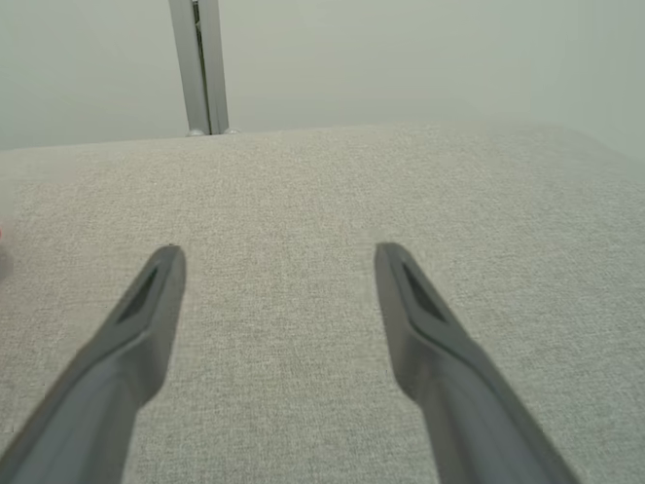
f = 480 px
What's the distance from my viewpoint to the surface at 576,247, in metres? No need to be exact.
0.34 m
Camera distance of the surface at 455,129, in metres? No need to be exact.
0.52 m
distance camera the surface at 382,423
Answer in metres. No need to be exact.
0.23 m
